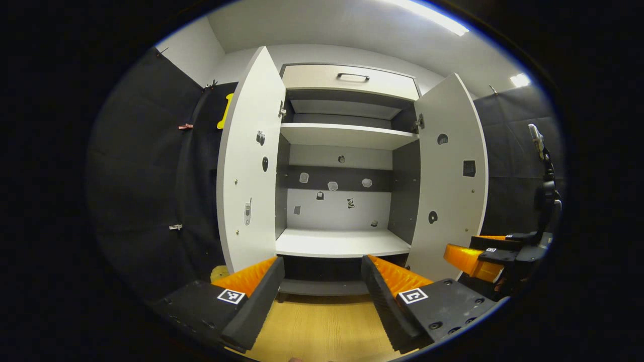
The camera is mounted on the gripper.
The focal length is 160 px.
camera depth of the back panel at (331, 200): 0.650m.
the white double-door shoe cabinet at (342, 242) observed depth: 0.523m.
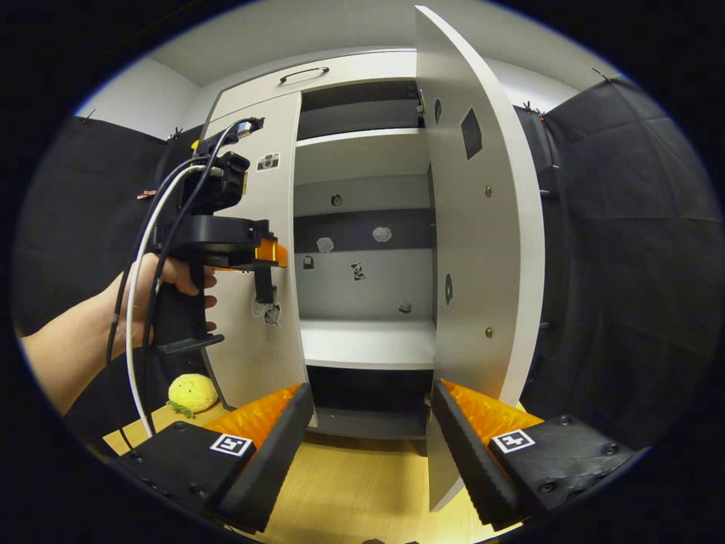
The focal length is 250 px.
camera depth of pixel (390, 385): 0.597m.
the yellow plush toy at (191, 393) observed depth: 0.533m.
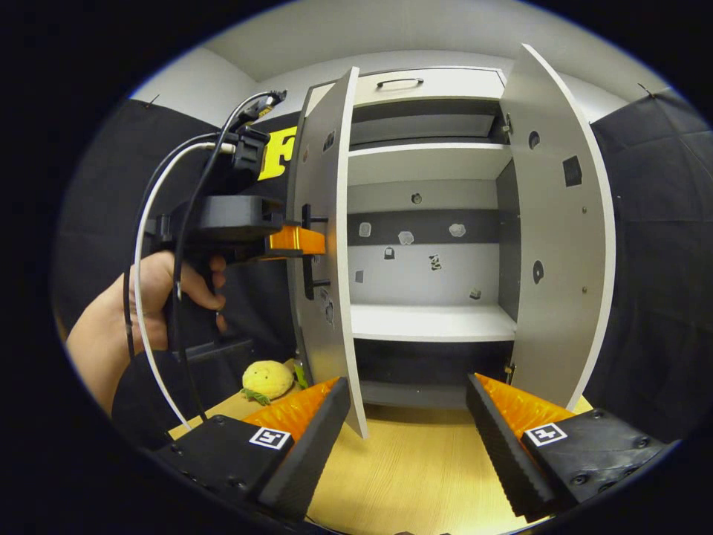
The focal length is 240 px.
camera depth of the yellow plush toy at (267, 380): 0.672m.
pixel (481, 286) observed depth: 0.644m.
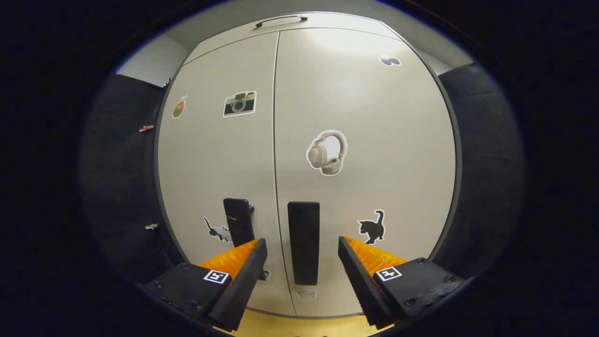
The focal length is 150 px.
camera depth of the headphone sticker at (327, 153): 0.152m.
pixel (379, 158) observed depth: 0.145m.
